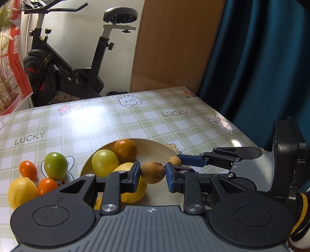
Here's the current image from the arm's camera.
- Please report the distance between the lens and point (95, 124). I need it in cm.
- roughly 32.8 cm
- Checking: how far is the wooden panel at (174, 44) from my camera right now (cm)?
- roughly 50.0 cm
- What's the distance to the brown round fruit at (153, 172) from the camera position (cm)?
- roughly 14.3 cm
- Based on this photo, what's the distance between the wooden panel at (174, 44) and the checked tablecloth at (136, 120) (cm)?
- roughly 36.7 cm
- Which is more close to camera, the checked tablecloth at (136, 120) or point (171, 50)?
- the checked tablecloth at (136, 120)
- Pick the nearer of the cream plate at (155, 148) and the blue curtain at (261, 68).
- the cream plate
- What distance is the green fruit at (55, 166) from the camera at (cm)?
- roughly 18.7 cm
